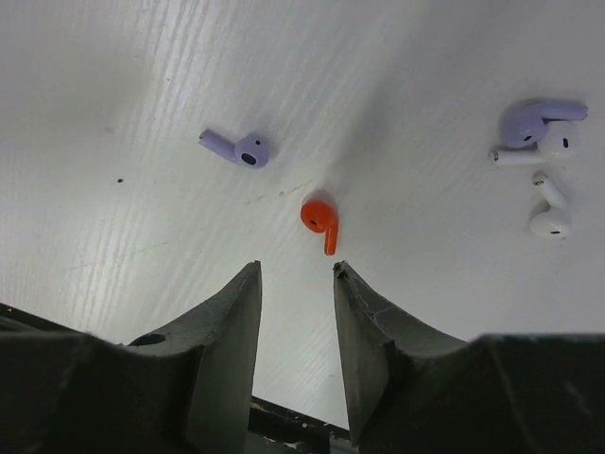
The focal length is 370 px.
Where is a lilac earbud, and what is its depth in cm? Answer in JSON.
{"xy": [250, 151], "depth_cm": 15.7}
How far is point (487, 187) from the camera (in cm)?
17.2
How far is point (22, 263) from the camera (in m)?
0.216
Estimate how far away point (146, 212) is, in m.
0.191
